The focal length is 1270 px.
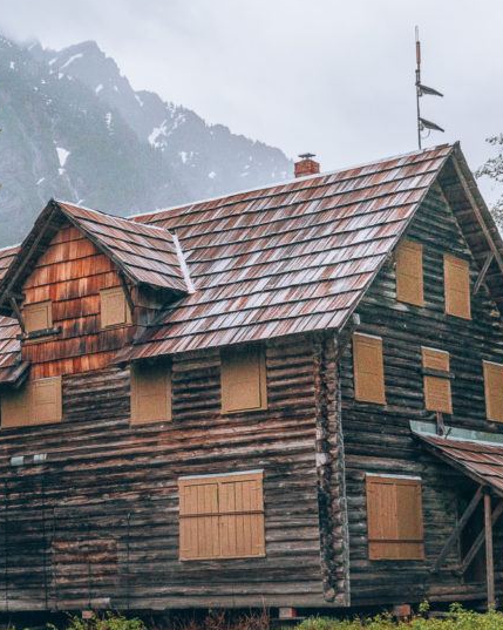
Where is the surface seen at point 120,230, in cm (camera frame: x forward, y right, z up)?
(3174, -326, 210)

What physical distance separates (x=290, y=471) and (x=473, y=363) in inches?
297

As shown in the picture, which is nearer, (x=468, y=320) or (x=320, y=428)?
(x=320, y=428)

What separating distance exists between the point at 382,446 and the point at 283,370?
2.86 meters

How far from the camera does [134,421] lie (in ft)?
97.7

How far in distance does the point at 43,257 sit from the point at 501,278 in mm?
11797

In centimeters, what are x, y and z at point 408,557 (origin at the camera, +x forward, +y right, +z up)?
(2848, 353, -544)

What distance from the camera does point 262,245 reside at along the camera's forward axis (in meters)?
30.8

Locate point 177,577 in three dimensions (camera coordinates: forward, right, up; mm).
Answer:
(28375, -1656, -5924)

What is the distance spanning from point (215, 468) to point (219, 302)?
3.91 meters

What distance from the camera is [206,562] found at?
2798cm

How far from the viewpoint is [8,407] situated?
32279 millimetres

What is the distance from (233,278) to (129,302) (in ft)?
8.37

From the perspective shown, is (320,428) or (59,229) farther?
(59,229)

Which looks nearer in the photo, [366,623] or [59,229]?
[366,623]

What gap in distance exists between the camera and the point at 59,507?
30838 mm

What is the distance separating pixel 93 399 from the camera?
3074 centimetres

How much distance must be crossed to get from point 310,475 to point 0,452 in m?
9.37

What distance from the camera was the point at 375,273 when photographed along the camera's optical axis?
27.9 metres

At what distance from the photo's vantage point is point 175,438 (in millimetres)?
29005

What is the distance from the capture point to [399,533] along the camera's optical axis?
28.3 meters
